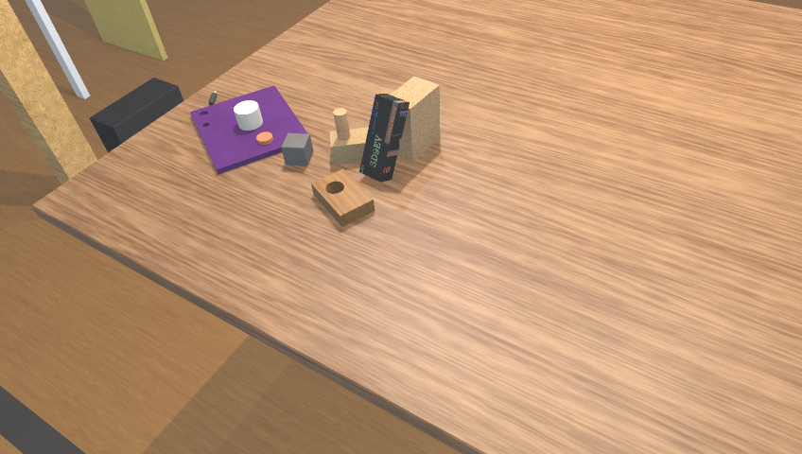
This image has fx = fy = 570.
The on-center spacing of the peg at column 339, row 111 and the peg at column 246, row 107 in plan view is 19.5 cm.
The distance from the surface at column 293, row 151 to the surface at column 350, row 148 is 9.1 cm.
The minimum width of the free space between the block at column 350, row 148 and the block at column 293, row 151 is 3.2 cm.
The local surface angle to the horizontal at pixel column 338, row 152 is 90°.
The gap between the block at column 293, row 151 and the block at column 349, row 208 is 6.6 cm.
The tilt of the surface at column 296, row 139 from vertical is 90°.
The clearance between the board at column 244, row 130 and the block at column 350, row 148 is 4.6 cm.
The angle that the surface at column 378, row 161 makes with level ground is 63°.
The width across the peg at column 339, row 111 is 2.1 cm.
